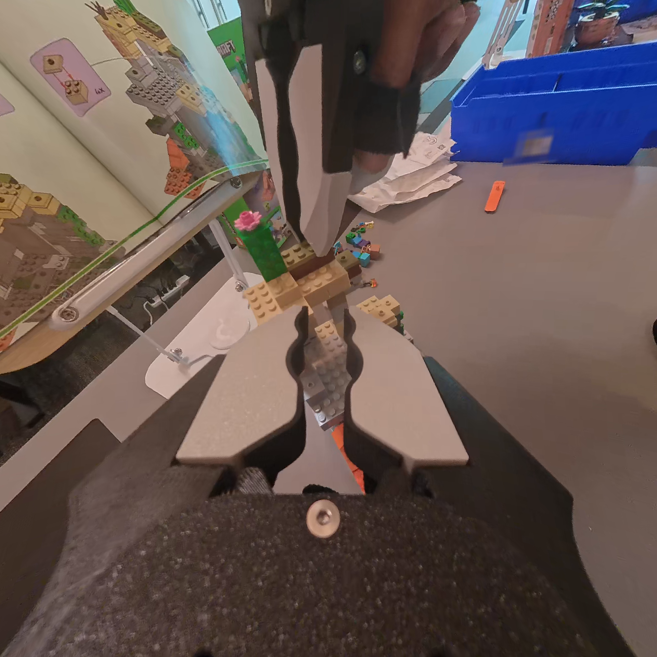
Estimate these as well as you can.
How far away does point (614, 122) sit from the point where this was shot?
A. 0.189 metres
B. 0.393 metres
B.
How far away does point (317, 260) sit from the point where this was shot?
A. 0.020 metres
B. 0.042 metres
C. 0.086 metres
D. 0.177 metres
D.
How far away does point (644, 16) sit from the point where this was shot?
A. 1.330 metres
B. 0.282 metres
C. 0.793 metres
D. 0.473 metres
C.
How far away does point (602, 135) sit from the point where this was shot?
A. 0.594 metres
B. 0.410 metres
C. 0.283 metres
B.
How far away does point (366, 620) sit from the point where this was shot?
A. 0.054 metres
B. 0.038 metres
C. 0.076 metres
B.
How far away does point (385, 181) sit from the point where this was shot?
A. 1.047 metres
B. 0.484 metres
B.
